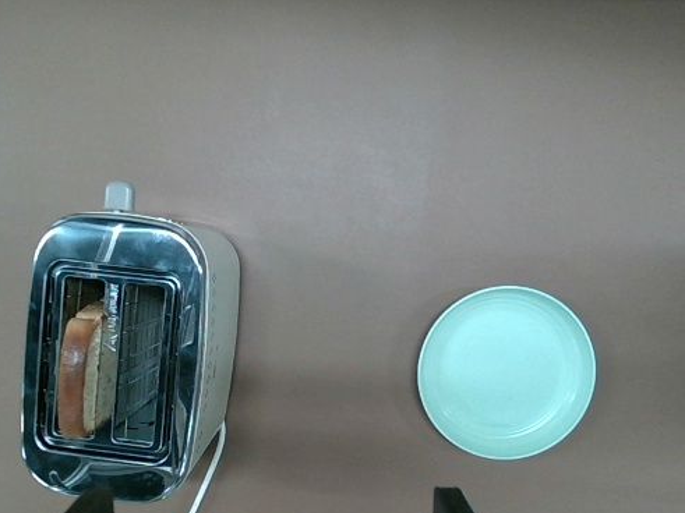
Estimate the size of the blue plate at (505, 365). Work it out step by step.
True span ≈ 19.9 cm
Edges: (417, 372), (595, 372)
Apparent span = 595 − 417 = 178 px
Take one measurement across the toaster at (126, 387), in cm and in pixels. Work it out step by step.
True span ≈ 24.6 cm
Edges: (116, 498), (142, 215)
Apparent span = √((142 − 116)² + (498 − 215)²) = 284 px
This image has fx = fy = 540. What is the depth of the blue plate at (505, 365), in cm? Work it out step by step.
Depth = focal length × true span / apparent span = 540 × 19.9 / 178 = 60.4 cm
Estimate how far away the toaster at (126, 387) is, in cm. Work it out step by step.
Depth = focal length × true span / apparent span = 540 × 24.6 / 284 = 46.8 cm
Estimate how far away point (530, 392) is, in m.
0.622
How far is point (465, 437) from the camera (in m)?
0.624
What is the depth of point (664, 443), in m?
0.626
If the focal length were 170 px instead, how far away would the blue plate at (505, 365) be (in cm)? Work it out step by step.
Depth = focal length × true span / apparent span = 170 × 19.9 / 178 = 19.0 cm
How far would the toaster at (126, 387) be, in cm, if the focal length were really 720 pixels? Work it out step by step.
Depth = focal length × true span / apparent span = 720 × 24.6 / 284 = 62.4 cm
